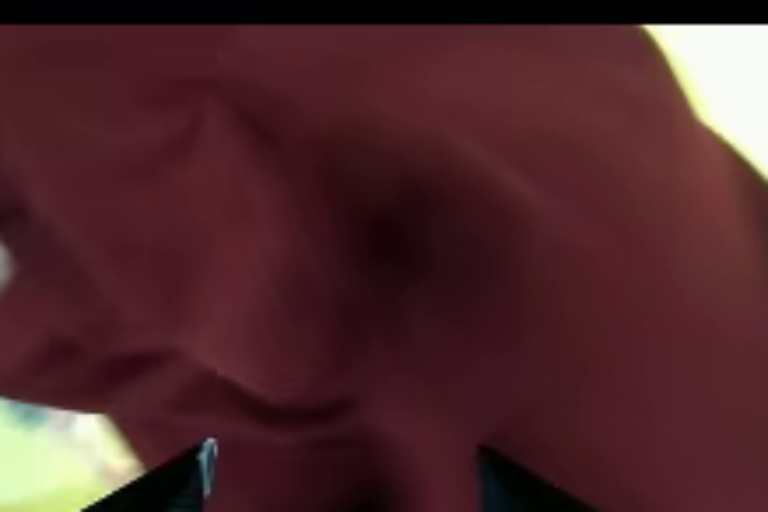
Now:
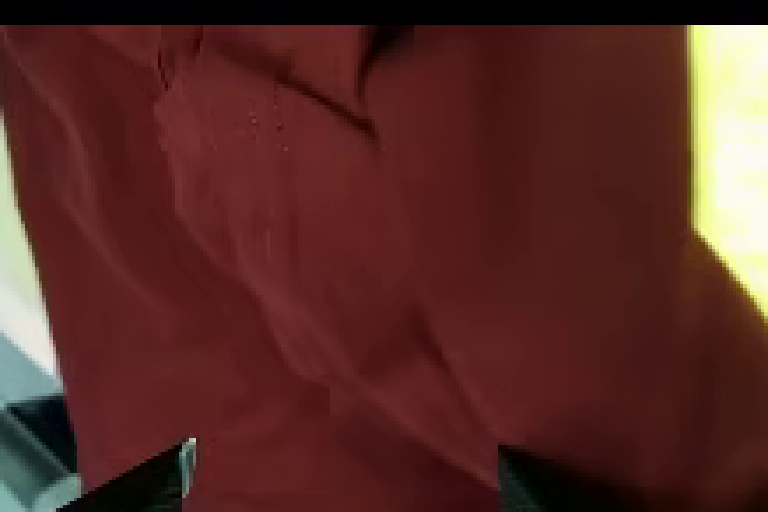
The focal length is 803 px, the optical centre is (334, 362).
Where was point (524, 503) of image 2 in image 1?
on the gripper
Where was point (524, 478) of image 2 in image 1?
on the gripper
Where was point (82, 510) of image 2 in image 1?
on the gripper
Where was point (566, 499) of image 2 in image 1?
on the gripper
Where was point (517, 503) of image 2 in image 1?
on the gripper
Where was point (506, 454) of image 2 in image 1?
on the gripper
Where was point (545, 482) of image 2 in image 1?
on the gripper
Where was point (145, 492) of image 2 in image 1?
on the gripper
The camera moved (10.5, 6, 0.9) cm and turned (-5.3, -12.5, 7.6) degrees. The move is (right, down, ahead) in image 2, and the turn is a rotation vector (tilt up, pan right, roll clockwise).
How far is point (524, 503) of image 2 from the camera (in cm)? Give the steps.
Same point in image 1: it moves with the camera, so can't triangulate
Estimated depth ~ 17.4 cm
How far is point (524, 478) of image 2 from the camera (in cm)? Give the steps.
Same point in image 1: it moves with the camera, so can't triangulate
Estimated depth ~ 17.7 cm
